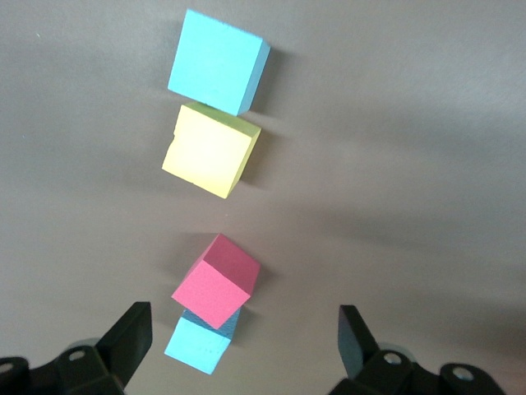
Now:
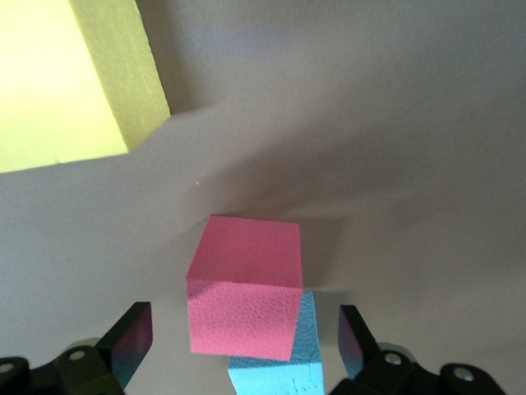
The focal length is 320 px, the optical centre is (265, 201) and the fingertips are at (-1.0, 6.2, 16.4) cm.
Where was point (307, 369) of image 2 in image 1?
[220, 340]
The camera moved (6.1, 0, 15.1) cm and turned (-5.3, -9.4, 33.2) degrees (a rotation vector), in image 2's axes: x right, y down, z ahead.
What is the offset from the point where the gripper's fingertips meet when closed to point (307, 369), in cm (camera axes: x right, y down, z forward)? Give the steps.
Match in image 1: (220, 340)
Lens distortion: small
Without the rotation = (220, 340) rotated by (5.3, 9.4, -33.2) degrees = (344, 296)
Shift in y = 296 − 369 = -73 px
Pixels from centre = 296 − 201 = 95 px
Depth = (focal length × move down − pixels from centre × move ahead) / shift = (320 × 0 − 95 × 15.1) / (-73) = (0 − 1434.5) / (-73) = -1434.5 / (-73) = 19.7 cm
Right of the camera = (x − centre x) × depth / focal length = (307 − 265) × 19.7 / 320 = 2.6 cm
Down from the camera = (y − centre y) × depth / focal length = (369 − 201) × 19.7 / 320 = 10.3 cm
Offset = (right, down, depth) − fingertips = (2.6, 10.3, 19.7) − (-1.0, 6.2, 16.4) = (3.6, 4.1, 3.3) cm
Between the fingers? no
